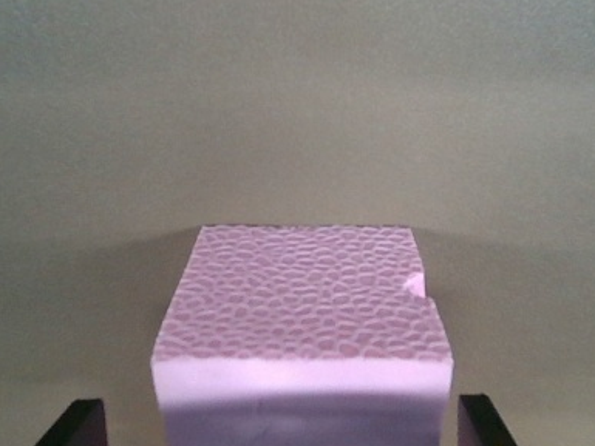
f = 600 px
From the lens, the pink block at <303, 402> is about 121 millimeters away.
The estimated depth of the point at <169, 414> from the camera is 123 millimeters.
The point at <346, 246> lies at a distance from the pink block at <303, 402> of about 52 millimeters.
The point at <362, 258> sits 156 millimeters from the camera.
The z-distance from the camera to the point at <346, 246> is 162 millimeters.
The estimated depth of the point at <459, 27> from the camera is 146 millimeters.
